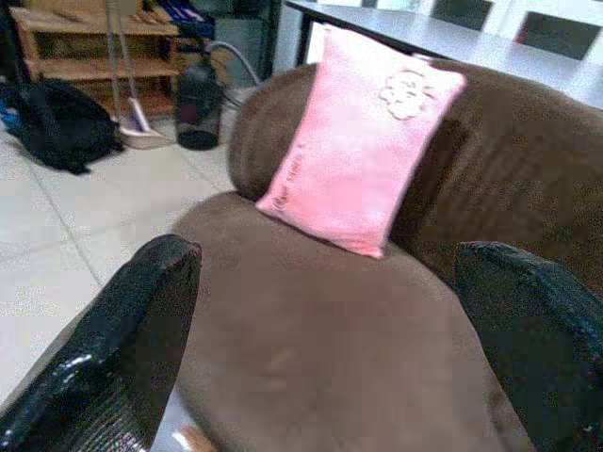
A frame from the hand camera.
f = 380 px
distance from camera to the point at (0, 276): 41 in
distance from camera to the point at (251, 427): 20 in
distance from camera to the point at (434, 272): 31 in
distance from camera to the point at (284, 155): 32 in
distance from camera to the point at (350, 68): 27 in
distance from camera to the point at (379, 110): 26 in
